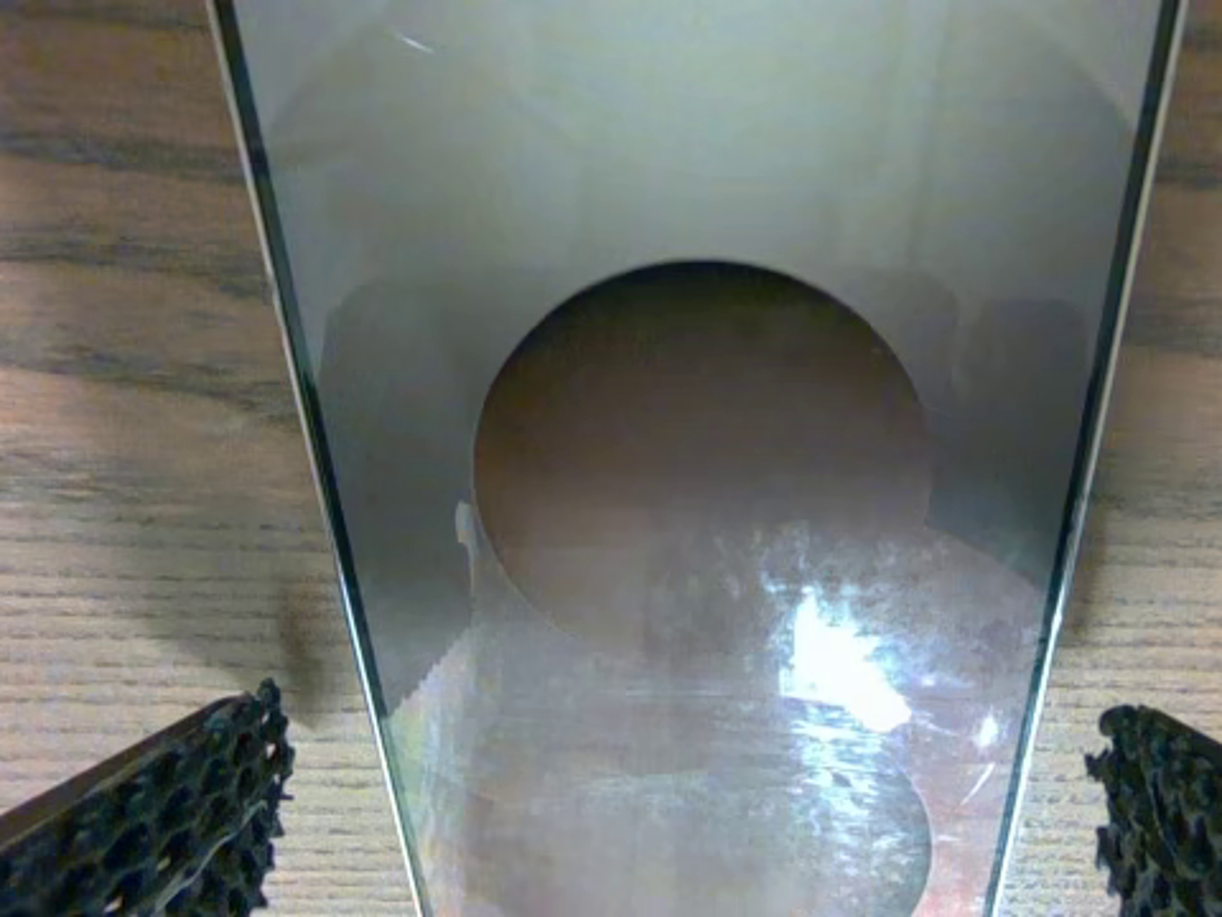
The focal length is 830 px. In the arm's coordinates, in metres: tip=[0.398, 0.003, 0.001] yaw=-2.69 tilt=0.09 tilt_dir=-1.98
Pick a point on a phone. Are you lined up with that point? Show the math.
Phone: at (698, 245)
Spot straight below the gripper: (702, 702)
Offset right in the image ≈ 0.000 m
Offset up in the image ≈ 0.055 m
Image right, in the arm's axes = (cos(yaw), sin(yaw)) = (cos(-2.69), sin(-2.69)) = (-0.900, -0.436)
Image up, in the arm's axes = (-sin(yaw), cos(yaw)) = (0.436, -0.900)
Move = offset right × image right + offset up × image up = 0.000 × (-0.900, -0.436) + 0.055 × (0.436, -0.900) = (0.024, -0.050) m
New position = tip + move = (0.398, 0.003) + (0.024, -0.050) = (0.422, -0.047) m
Distance to move = √(0.024² + (-0.050)²) = 0.055 m
Lined up (within 0.02 m)? 0.055 ≥ 0.02, so no
